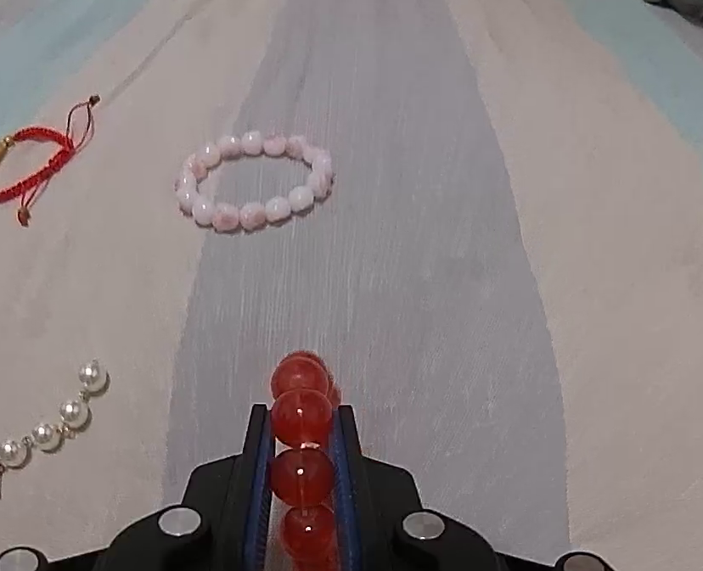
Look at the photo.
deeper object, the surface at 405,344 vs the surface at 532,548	surface at 405,344
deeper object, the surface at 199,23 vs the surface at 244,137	surface at 199,23
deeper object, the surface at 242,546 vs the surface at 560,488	surface at 560,488
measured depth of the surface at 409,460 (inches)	6.8
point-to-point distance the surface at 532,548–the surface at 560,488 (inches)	1.0
